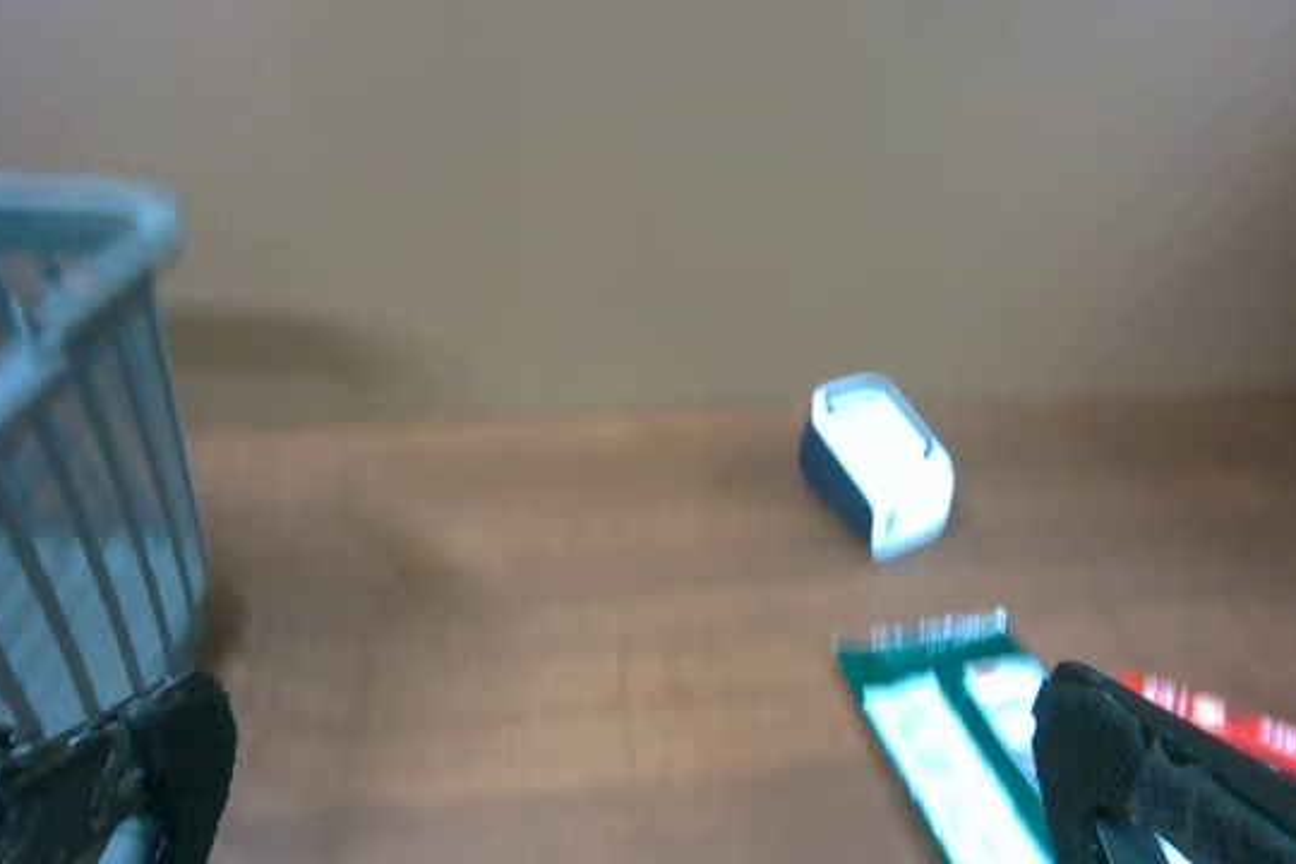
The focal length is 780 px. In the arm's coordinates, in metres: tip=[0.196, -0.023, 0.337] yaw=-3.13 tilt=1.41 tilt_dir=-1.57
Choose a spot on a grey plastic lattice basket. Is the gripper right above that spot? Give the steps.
Grey plastic lattice basket: pixel (37, 550)
Going straight down, the gripper lands: below the image
Gap right in the image ≈ -0.246 m
Gap up in the image ≈ 0.179 m
Image right, in the arm's axes = (cos(yaw), sin(yaw)) = (cos(-3.13), sin(-3.13)) = (-1.000, -0.012)
Image up, in the arm's axes = (-sin(yaw), cos(yaw)) = (0.012, -1.000)
Move = gap right * image right + gap up * image up = -0.246 * (-1.000, -0.012) + 0.179 * (0.012, -1.000) = (0.248, -0.176) m
New position = tip + move = (0.196, -0.023) + (0.248, -0.176) = (0.444, -0.199) m
Length of the move = sqrt(0.248^2 + (-0.176)^2) = 0.304 m
Lined up (within 0.02 m)? 0.304 >= 0.02, so no
